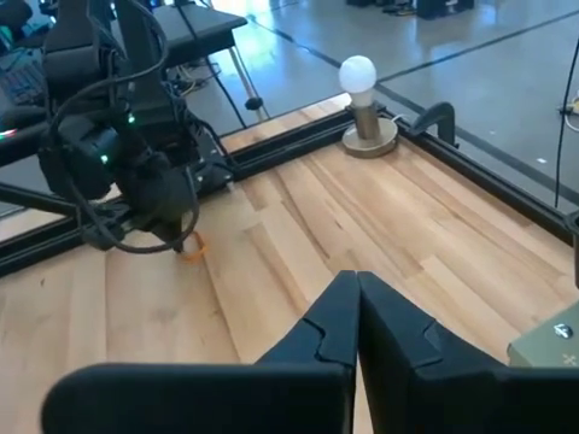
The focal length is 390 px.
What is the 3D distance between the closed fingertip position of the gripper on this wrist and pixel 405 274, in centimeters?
36.4

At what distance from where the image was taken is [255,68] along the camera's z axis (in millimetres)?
3772

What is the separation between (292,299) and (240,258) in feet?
0.36

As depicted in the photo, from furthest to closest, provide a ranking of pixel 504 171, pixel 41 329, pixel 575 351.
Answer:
pixel 504 171, pixel 41 329, pixel 575 351

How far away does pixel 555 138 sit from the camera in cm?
196.5

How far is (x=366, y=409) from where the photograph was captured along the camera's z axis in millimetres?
344

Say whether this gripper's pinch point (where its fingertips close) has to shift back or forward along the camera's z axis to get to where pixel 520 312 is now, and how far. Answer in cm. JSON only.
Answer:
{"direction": "forward", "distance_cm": 26.8}

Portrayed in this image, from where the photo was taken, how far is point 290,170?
68.7cm

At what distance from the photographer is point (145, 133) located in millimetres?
576

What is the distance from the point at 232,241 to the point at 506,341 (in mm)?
371

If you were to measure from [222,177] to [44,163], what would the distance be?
1.013ft

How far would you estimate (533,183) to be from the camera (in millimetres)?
1732

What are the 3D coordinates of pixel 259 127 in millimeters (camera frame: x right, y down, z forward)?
(-61, -191, 843)

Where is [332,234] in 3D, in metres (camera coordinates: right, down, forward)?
(0.060, 0.024, 0.533)

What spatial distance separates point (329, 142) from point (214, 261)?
0.32 m

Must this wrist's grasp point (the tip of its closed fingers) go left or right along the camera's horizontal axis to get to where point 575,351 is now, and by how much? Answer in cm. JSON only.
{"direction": "right", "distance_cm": 13.1}

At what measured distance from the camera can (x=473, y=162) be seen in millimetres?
558

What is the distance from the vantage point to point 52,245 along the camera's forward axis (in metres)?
0.64

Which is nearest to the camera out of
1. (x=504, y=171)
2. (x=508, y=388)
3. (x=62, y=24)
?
(x=508, y=388)

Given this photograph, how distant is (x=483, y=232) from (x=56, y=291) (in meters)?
0.59

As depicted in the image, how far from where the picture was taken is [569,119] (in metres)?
2.05

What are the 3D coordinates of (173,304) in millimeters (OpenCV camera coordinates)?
(-144, 110, 503)

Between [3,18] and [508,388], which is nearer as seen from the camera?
[508,388]

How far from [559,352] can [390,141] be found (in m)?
0.50

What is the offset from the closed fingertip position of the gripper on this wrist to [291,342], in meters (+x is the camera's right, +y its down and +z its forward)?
(-0.020, 0.002, -0.042)

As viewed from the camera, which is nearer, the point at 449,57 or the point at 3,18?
the point at 449,57
